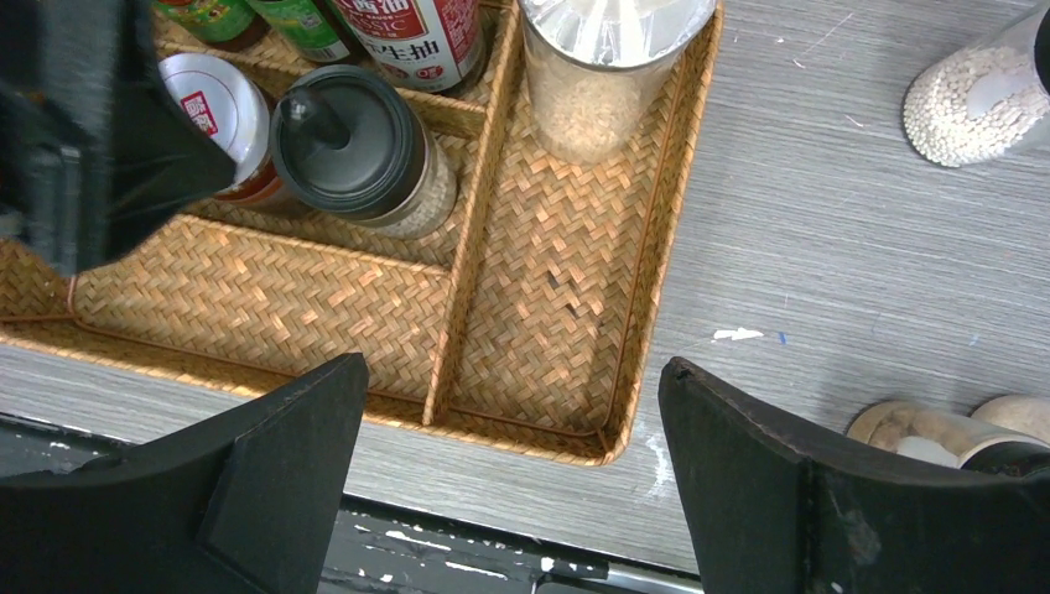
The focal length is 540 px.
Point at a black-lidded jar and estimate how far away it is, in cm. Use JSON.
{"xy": [359, 155], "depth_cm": 21.8}
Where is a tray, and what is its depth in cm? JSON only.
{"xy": [493, 314], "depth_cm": 32.9}
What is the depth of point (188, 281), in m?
0.337
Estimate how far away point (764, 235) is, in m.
0.323
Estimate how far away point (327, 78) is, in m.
0.222
